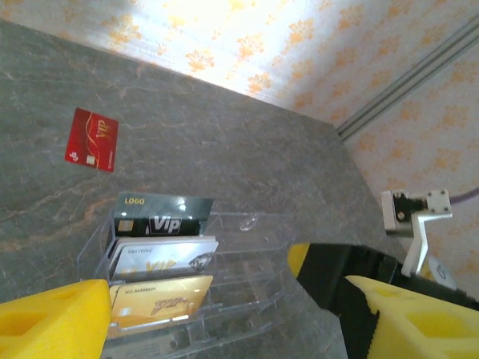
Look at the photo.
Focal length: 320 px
1. If we want the gripper farther from the red card at pixel (93, 135), do we nudge it right or left?
A) left B) right
B
2. Camera-relative depth: does the gold card at pixel (155, 300) move closer or farther to get to the red card at pixel (93, 135)?
A) closer B) farther
B
3. The gold card at pixel (155, 300) remains still. In the picture, must the red card at pixel (93, 135) travel down or up to get to it?
A) down B) up
A
4. The gripper should back off from the gold card at pixel (155, 300); which way should it move sideways?
A) right B) left
A
